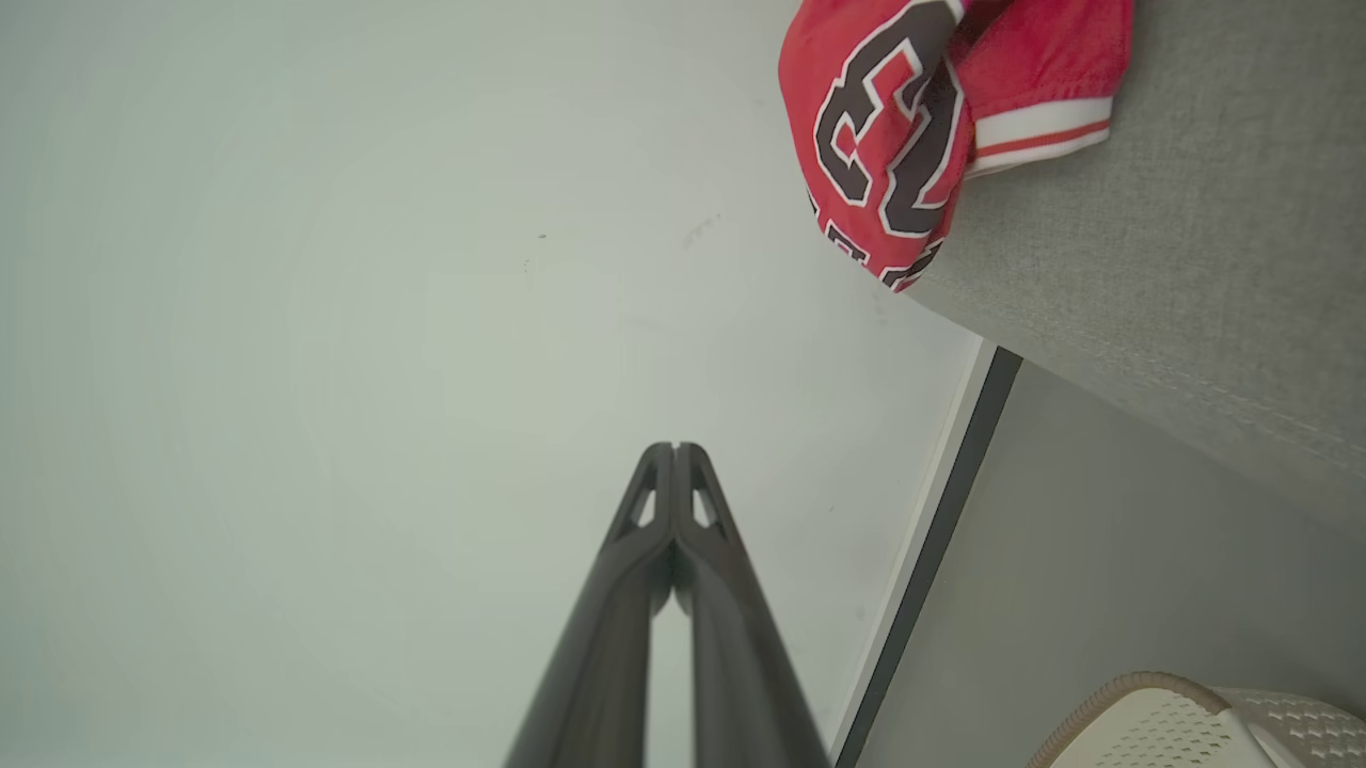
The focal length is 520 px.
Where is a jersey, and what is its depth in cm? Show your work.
Position in the image: (941, 89)
Opposite edges: (796, 145), (1089, 145)
Size in pixels = 1089 - 796 = 293 px
Real size ≈ 11.0 cm
Distance from the camera = focal length × real size / size in pixels = 520 × 11.0 / 293 = 19.5 cm
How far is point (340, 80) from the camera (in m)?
0.482
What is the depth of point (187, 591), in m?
0.726
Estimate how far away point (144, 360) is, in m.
0.581
